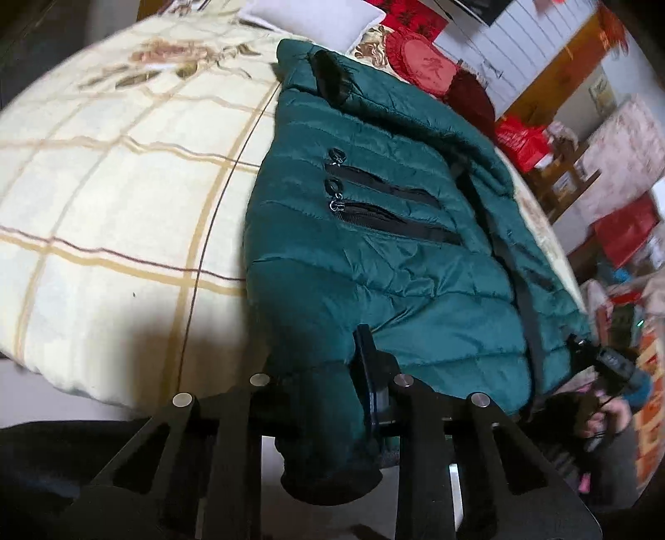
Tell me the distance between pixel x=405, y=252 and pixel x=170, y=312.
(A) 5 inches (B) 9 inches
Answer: (A) 5 inches
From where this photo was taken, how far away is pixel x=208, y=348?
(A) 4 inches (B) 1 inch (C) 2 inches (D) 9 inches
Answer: (A) 4 inches
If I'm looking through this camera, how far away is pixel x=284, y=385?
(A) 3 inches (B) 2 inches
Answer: (A) 3 inches
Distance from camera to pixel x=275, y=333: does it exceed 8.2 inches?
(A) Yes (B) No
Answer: (B) No
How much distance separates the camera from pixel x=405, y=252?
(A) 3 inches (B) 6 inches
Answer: (B) 6 inches
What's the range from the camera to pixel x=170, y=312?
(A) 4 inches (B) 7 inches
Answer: (A) 4 inches
